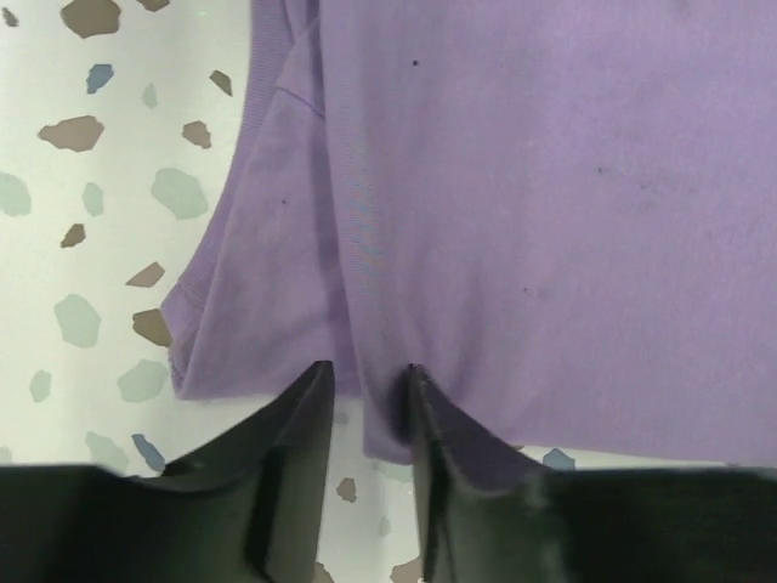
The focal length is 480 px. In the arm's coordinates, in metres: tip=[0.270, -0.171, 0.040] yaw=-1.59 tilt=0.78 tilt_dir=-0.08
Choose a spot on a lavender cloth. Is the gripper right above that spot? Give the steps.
Lavender cloth: pixel (546, 175)
Going straight down, the gripper lands at: (369, 370)
Offset right in the image ≈ 0.060 m
Offset up in the image ≈ 0.065 m
Image right, in the arm's axes = (cos(yaw), sin(yaw)) = (cos(-1.59), sin(-1.59)) = (-0.019, -1.000)
Image up, in the arm's axes = (-sin(yaw), cos(yaw)) = (1.000, -0.019)
Move = offset right × image right + offset up × image up = 0.060 × (-0.019, -1.000) + 0.065 × (1.000, -0.019) = (0.064, -0.061) m
Goal = tip + move = (0.270, -0.171) + (0.064, -0.061) = (0.334, -0.232) m
Distance to move = √(0.064² + (-0.061)²) = 0.088 m
Lined up (within 0.02 m)? 0.088 ≥ 0.02, so no
